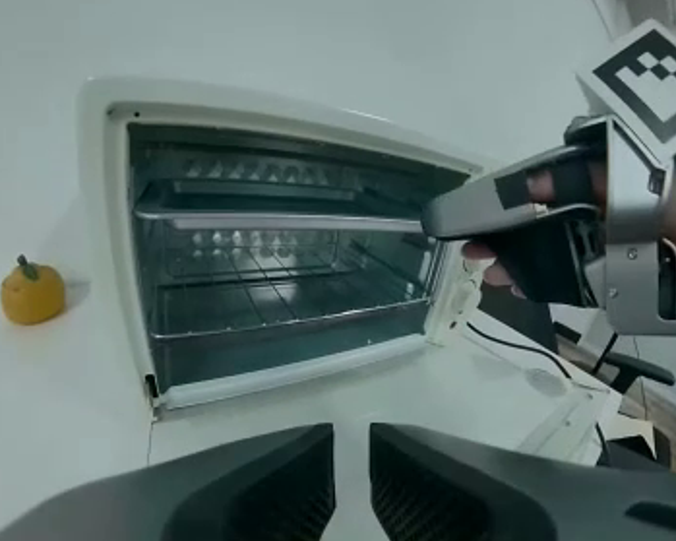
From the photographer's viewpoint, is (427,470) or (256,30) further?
(256,30)

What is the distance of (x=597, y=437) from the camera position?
0.256 metres

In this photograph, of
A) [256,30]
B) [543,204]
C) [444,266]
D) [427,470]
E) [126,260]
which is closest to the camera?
[427,470]

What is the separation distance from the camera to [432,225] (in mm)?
187

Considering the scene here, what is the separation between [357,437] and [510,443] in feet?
0.545

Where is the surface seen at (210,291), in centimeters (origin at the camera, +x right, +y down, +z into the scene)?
(-18.9, 3.0, 41.5)

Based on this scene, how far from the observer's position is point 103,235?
15.4cm

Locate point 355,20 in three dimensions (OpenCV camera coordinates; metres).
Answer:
(0.026, -0.462, 0.449)

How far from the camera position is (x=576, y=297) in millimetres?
167

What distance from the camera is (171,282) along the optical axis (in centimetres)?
39.3

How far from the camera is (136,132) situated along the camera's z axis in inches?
6.09

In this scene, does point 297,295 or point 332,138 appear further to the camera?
point 297,295

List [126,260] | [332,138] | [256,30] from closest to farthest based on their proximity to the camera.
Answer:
[126,260]
[332,138]
[256,30]

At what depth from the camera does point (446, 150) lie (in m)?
0.256

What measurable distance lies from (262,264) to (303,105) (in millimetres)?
332

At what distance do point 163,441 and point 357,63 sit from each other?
24.64 inches

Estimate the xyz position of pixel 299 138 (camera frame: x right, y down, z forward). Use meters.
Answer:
(-0.029, -0.095, 0.203)

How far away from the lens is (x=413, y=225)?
289 millimetres

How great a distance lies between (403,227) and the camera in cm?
28.5

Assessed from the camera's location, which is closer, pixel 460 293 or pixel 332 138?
pixel 332 138

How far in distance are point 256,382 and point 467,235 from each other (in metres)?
0.223

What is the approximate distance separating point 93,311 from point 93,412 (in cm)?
20.3

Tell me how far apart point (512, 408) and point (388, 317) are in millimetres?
194
